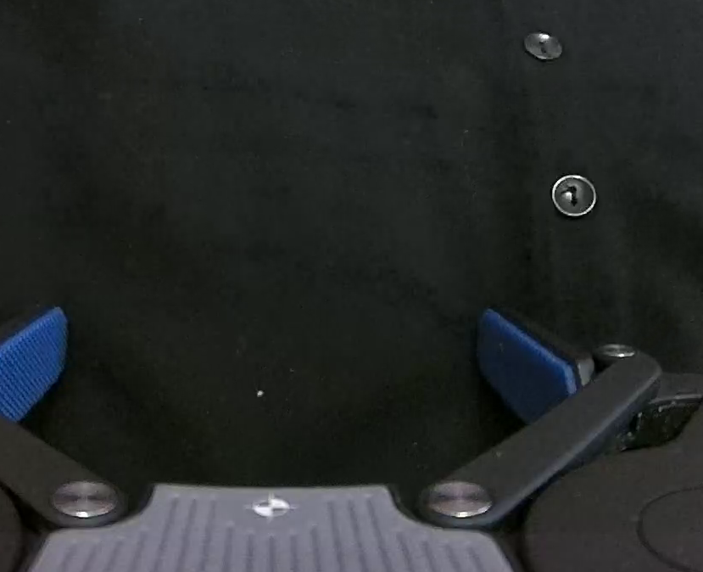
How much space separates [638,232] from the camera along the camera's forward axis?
0.522ft

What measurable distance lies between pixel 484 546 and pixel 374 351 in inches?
3.13

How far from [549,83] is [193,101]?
0.11 m

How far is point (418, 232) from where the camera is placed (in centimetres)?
15.2

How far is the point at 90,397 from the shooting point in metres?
0.13

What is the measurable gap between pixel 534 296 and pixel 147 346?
0.09m

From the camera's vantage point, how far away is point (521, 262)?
152 mm

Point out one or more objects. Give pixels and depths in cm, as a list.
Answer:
- black buttoned cardigan (240,72): 16.7 cm

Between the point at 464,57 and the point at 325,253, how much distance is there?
80 mm

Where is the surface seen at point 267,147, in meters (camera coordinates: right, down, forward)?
(-0.021, -0.035, 0.158)

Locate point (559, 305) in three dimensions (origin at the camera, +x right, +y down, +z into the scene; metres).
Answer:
(0.050, 0.006, 0.148)

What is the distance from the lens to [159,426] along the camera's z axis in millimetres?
126

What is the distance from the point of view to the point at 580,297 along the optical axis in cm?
14.9

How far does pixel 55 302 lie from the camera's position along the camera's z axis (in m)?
0.13

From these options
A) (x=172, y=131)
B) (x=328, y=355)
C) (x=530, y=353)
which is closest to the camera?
(x=530, y=353)

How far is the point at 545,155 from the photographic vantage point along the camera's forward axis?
0.550 feet

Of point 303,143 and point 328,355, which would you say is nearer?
point 328,355

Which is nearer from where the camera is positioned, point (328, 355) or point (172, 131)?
point (328, 355)
